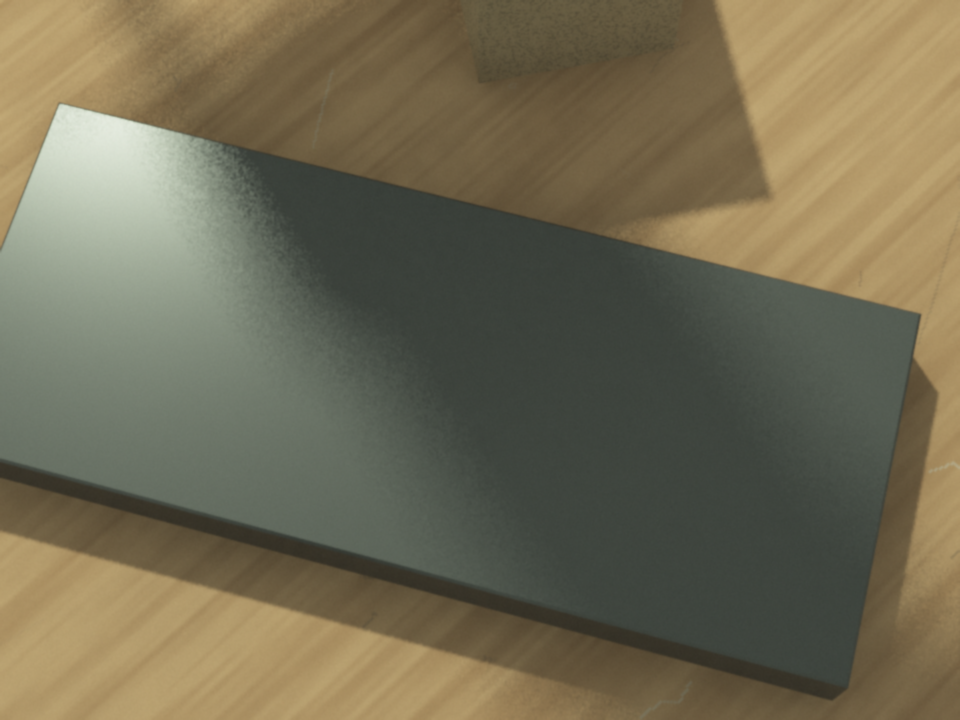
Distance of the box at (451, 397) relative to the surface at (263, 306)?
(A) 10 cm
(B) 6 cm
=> B
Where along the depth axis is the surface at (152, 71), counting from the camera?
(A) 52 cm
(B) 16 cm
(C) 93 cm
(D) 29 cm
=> A
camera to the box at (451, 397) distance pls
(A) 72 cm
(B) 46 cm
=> B
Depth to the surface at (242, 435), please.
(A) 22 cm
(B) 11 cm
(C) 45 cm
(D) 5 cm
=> C
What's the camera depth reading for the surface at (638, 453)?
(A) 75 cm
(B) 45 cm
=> B
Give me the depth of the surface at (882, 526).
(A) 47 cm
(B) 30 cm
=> A
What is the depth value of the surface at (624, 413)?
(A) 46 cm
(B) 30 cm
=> A
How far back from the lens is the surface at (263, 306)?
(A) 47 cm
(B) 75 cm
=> A
